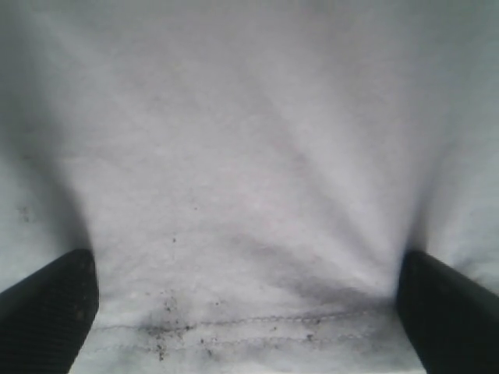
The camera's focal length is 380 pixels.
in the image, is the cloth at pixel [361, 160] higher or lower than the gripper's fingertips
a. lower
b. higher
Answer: b. higher
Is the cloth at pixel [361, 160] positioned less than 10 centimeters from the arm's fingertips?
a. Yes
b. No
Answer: a. Yes
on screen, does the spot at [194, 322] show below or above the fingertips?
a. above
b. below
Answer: b. below
